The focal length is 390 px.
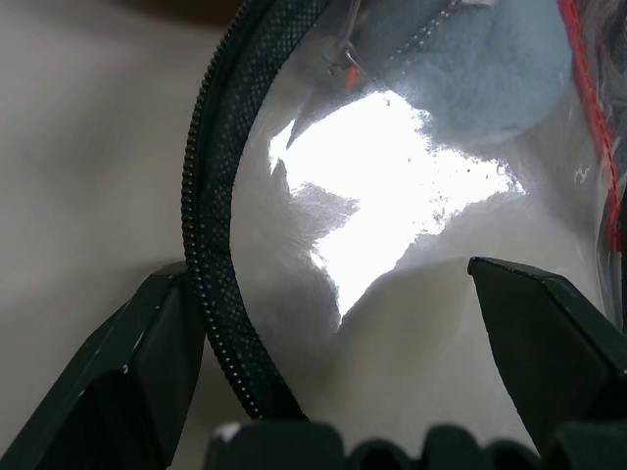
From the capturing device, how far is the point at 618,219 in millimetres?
142

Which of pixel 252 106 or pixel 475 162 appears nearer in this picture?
pixel 252 106

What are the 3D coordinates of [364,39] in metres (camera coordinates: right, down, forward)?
(0.015, -0.057, 0.109)

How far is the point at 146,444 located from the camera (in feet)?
0.211

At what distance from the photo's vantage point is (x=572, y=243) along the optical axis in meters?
0.138

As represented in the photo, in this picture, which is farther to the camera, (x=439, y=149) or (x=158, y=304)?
(x=439, y=149)

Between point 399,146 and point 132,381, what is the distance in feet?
0.310

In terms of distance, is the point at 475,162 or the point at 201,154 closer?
the point at 201,154

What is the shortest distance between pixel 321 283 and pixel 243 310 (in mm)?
38

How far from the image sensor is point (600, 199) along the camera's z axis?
14.4 cm

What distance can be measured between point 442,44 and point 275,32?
0.216 ft

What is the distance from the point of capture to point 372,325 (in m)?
0.104

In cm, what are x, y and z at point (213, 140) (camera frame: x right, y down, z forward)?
(-1.9, -1.8, 7.2)

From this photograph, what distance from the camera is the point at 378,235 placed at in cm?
11.1

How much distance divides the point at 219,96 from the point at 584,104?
143 millimetres

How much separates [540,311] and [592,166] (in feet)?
0.341

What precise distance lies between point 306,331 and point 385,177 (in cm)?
5.1

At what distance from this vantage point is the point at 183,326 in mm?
77

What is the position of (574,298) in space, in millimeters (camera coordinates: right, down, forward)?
(49, 11, 71)

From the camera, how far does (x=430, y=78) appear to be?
0.116 m

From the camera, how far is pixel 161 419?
66 mm
